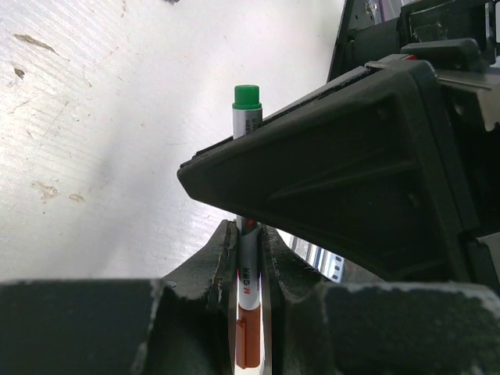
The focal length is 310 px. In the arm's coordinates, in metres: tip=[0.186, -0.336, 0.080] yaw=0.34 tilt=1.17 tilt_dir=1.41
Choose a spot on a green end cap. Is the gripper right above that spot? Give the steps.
Green end cap: pixel (245, 93)
Spot straight below the gripper: (250, 227)
Gap right in the picture: about -0.037 m
Gap up in the picture: about 0.048 m
Picture right, in the arm's axes = (cos(yaw), sin(yaw)) = (cos(0.34), sin(0.34)) = (0.943, 0.333)
Picture up, in the arm's axes = (-sin(yaw), cos(yaw)) = (-0.333, 0.943)
Move = gap right * picture right + gap up * picture up = -0.037 * (0.943, 0.333) + 0.048 * (-0.333, 0.943) = (-0.051, 0.033) m
Target = tip + move = (0.186, -0.336) + (-0.051, 0.033) = (0.135, -0.303) m
Distance to move = sqrt((-0.051)^2 + 0.033^2) = 0.061 m
Lined up (within 0.02 m)? 0.061 >= 0.02, so no
